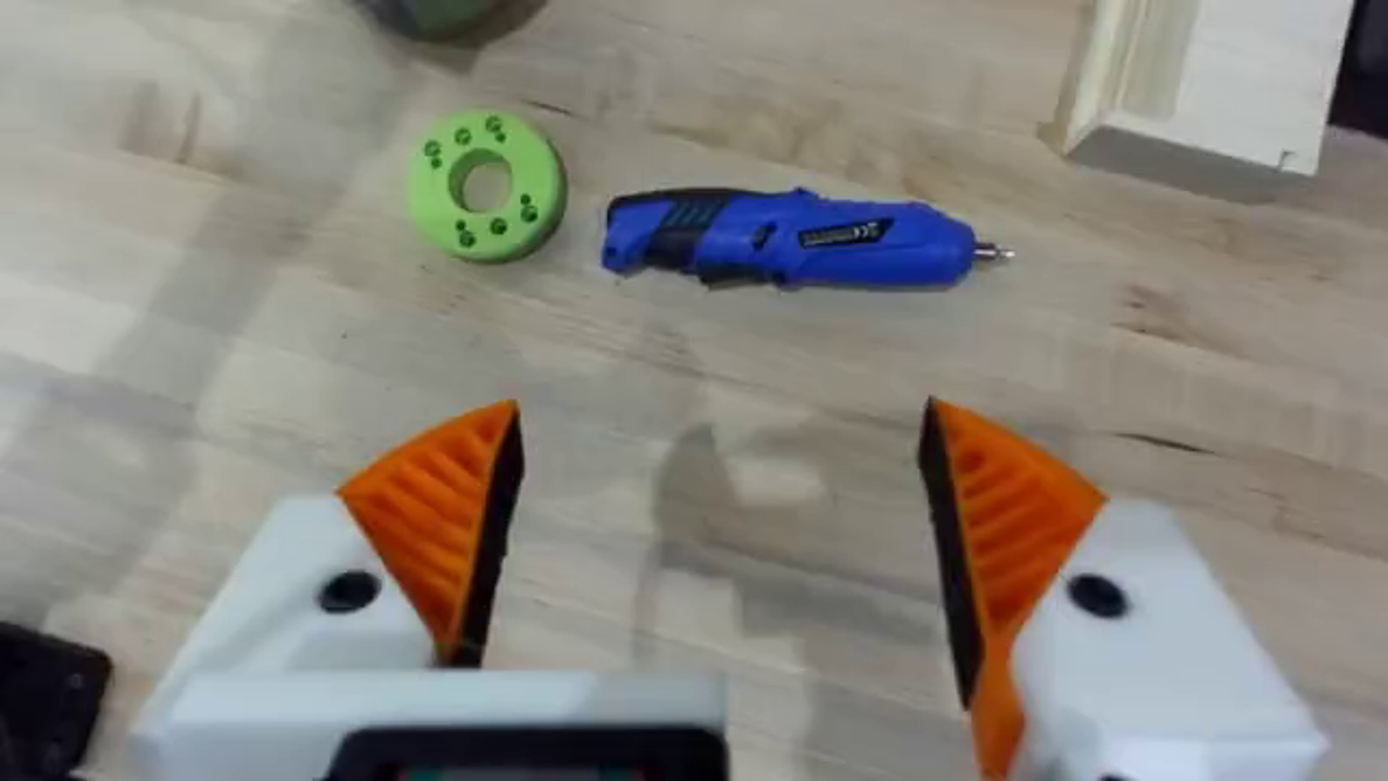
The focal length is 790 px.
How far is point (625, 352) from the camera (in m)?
0.465
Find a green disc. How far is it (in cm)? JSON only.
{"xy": [473, 139], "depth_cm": 45.7}
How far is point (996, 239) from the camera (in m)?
0.463
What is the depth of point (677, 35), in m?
0.479
